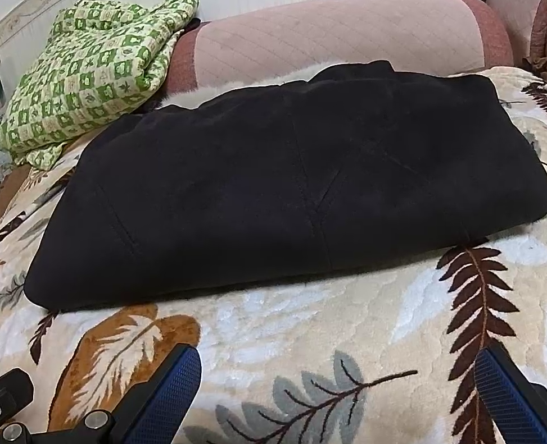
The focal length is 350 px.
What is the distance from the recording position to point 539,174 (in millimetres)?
212

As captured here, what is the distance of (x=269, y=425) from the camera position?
0.166 m

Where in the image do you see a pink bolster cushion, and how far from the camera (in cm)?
(343,28), 62.7 cm

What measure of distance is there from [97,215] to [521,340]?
32.3 cm

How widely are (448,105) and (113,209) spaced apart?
0.942 feet

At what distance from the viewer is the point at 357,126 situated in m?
0.249

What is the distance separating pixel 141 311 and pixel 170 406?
195mm

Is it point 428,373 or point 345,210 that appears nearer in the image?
point 428,373

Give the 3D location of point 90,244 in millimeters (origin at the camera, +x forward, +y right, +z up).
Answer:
(253, -150, -15)

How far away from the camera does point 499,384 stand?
7.8cm

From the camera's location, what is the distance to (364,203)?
218mm

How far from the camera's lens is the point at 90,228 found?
260mm

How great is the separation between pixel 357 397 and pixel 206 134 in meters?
0.217

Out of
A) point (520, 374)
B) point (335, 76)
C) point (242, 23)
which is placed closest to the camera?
point (520, 374)

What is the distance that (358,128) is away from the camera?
248mm

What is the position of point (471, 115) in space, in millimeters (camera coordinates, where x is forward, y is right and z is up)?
(241, 159, 92)

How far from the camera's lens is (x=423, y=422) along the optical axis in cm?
14.5

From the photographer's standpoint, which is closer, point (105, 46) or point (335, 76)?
point (335, 76)
